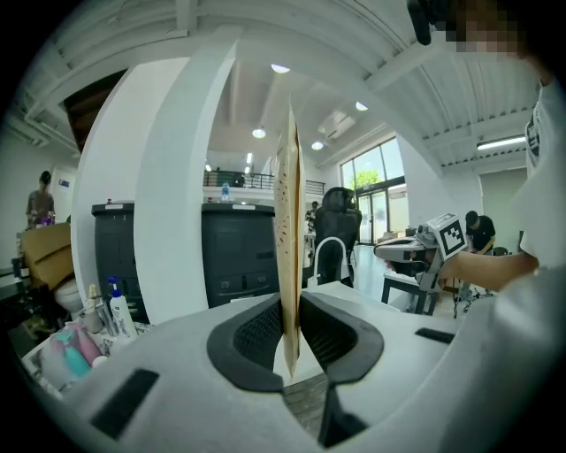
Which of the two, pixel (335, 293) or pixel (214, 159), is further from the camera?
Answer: Pixel (214, 159).
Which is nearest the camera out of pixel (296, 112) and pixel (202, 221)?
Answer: Pixel (202, 221).
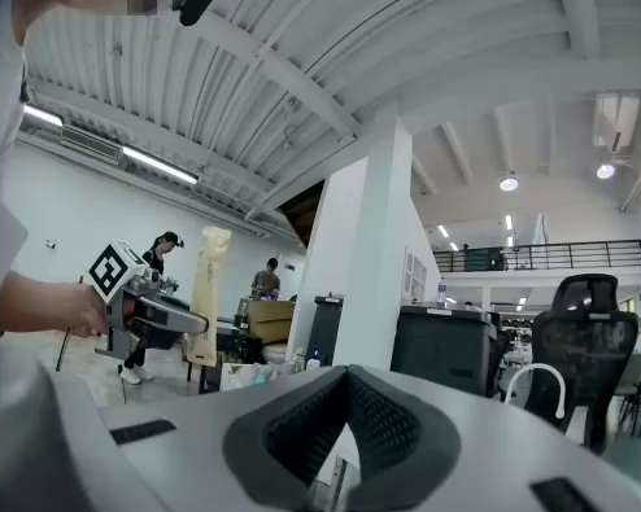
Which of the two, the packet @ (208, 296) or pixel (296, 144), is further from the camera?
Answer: Pixel (296, 144).
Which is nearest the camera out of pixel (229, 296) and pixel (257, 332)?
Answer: Pixel (257, 332).
